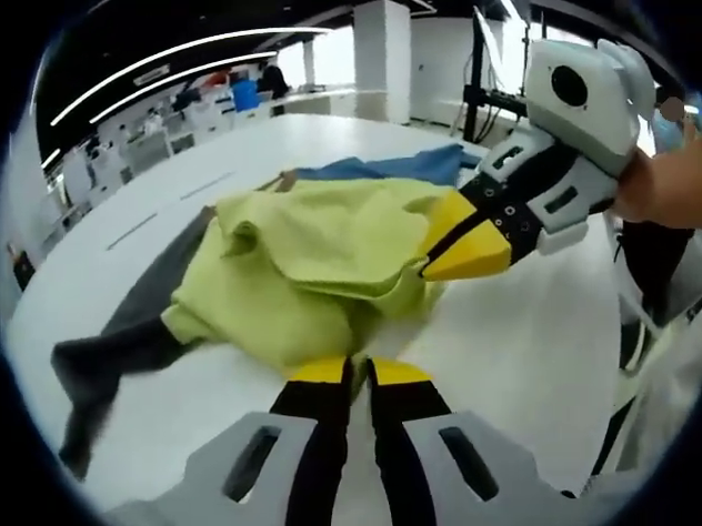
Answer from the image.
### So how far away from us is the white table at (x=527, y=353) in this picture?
11 centimeters

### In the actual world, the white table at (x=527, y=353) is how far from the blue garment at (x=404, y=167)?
27 centimeters

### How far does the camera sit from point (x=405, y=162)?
32 centimeters

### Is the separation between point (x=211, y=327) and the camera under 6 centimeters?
no

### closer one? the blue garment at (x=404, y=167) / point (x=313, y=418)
point (x=313, y=418)

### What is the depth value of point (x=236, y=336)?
12 centimeters

